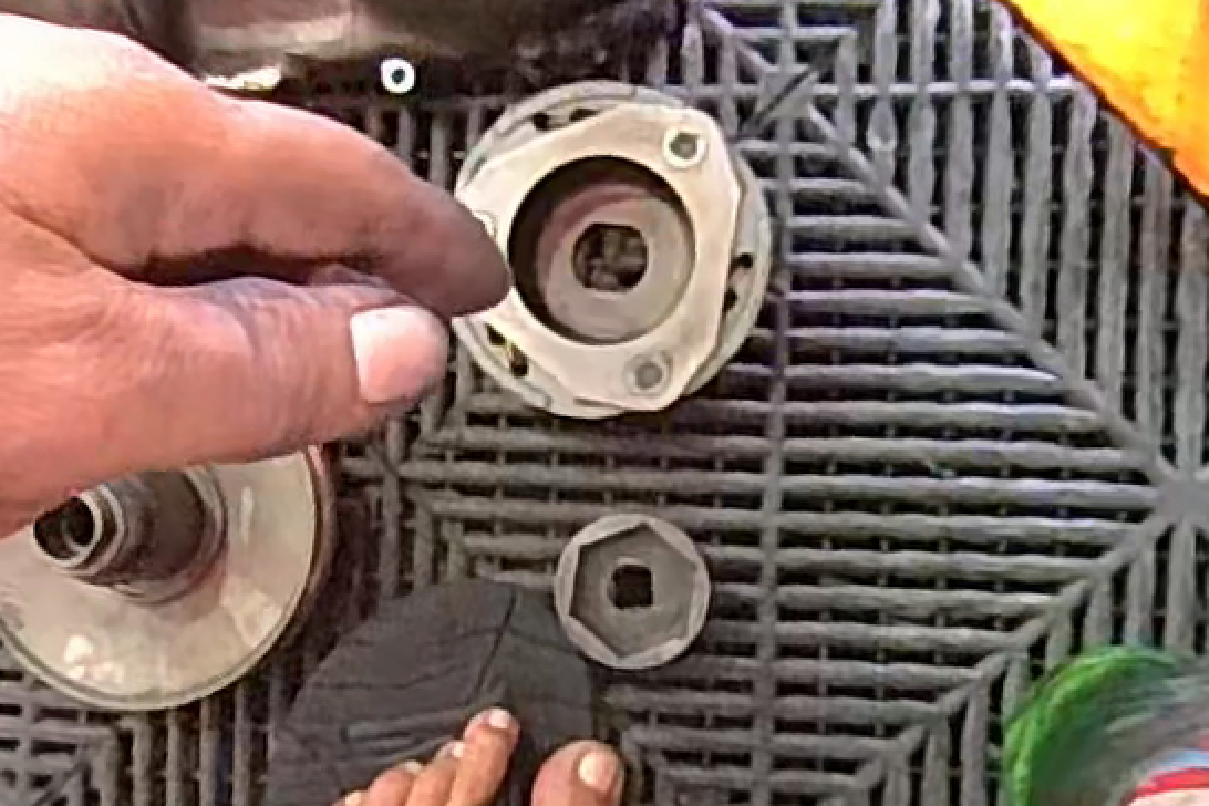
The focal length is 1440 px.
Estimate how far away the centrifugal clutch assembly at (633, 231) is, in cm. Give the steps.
Opposite edges: (614, 81), (614, 418)
True size ≈ 12.1 cm
Size in the image = 418 - 81 = 337 px
Distance from the camera = focal length · true size / size in the image = 1440 · 12.1 / 337 = 51.7 cm
